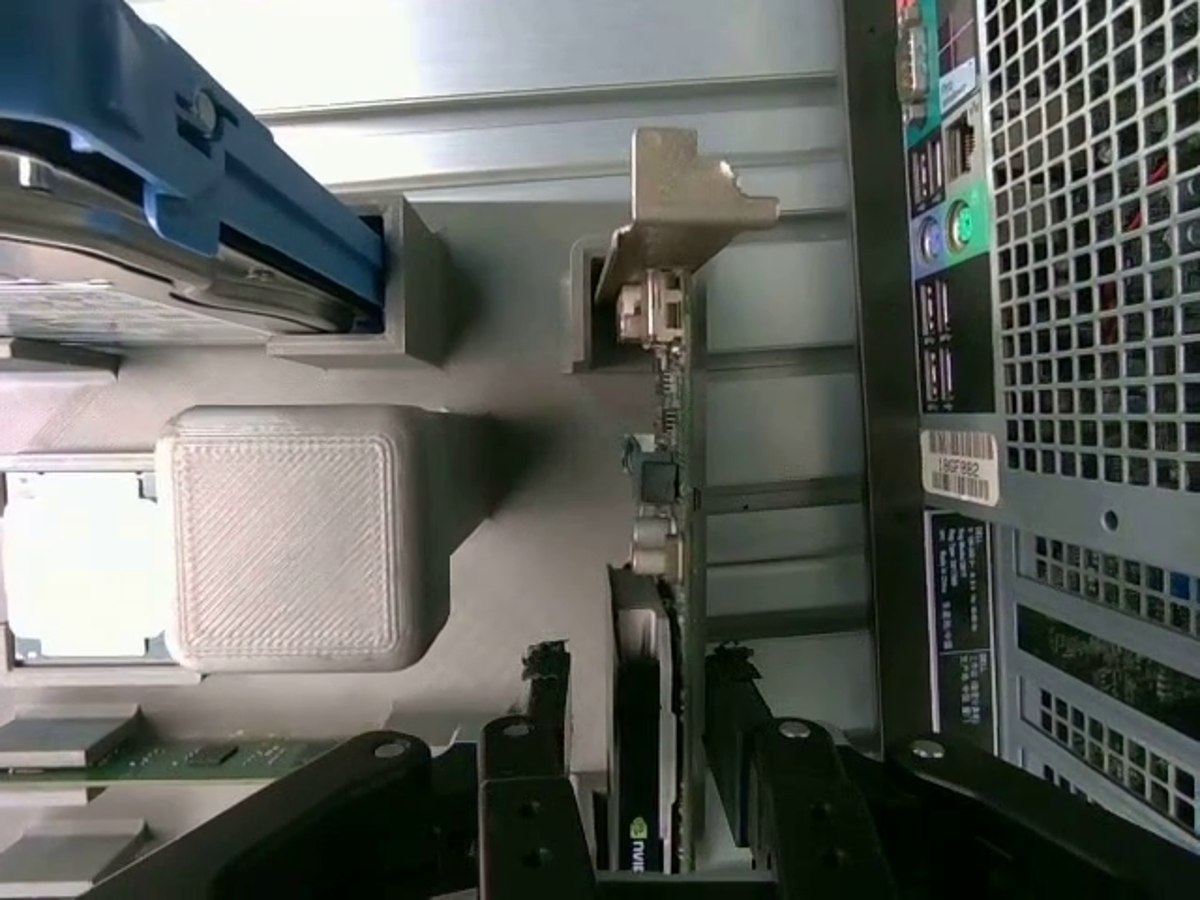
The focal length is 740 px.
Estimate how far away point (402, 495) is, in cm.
7.7
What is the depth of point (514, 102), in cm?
21.5
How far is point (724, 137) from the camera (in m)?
0.216
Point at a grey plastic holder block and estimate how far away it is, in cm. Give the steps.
Position in the image: (319, 516)
Endpoints: (325, 407), (325, 670)
Span in pixels = 670 - 407 = 263 px
Real span ≈ 2.8 cm
Distance = focal length * real span / span in pixels = 740 * 2.8 / 263 = 7.9 cm
